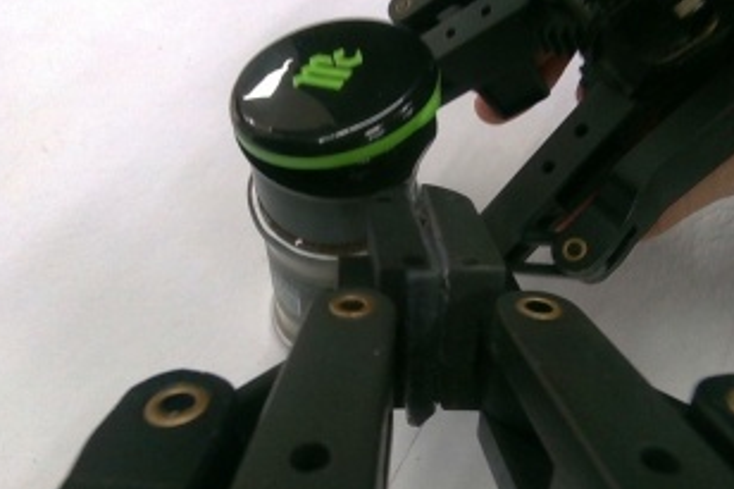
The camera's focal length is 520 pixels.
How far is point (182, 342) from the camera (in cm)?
18.4
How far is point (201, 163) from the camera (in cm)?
22.2
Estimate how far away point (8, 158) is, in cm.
21.3
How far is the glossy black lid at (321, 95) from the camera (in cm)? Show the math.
Actual size ≈ 3.8 cm
Opposite edges: (234, 95), (437, 95)
Size in pixels = 437 − 234 = 203 px
Distance = focal length × actual size ÷ size in pixels = 520 × 3.8 ÷ 203 = 9.7 cm
